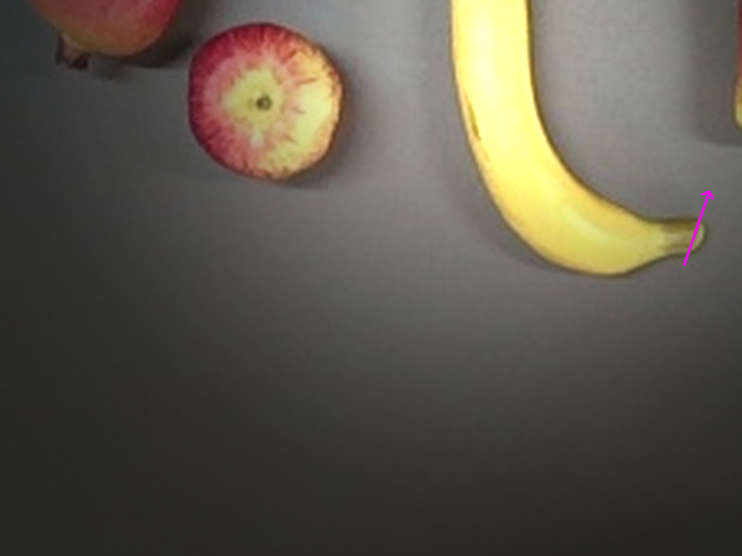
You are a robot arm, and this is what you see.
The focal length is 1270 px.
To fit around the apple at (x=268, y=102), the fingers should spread 7.0 centimeters.
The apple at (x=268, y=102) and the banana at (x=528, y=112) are 12.4 centimeters apart.
